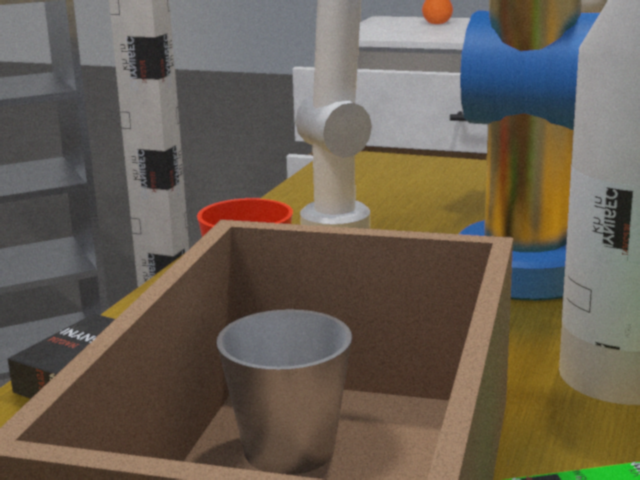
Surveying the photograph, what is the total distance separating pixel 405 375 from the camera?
2.231 feet

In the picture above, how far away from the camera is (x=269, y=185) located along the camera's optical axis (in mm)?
3444

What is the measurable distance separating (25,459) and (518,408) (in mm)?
366

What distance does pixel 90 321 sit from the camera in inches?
29.73

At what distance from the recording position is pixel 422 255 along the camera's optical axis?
646 mm

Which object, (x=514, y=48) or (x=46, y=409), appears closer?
(x=46, y=409)

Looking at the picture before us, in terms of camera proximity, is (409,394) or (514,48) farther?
(514,48)

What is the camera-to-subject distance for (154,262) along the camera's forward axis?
89.62 inches

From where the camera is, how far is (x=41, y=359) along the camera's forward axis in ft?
2.29

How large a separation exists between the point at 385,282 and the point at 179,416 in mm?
161

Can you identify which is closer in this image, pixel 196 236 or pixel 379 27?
pixel 379 27

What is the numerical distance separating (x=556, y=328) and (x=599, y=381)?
0.11 meters

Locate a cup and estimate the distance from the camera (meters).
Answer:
[289, 397], 0.571 meters

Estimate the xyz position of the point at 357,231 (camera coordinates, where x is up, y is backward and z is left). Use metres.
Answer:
(0.006, -0.658, -0.025)

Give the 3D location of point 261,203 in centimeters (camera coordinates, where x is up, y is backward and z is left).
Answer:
(3.1, -85.1, 5.0)

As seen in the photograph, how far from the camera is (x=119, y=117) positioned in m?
4.49

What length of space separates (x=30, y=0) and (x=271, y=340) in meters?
1.51

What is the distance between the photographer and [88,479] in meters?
0.41
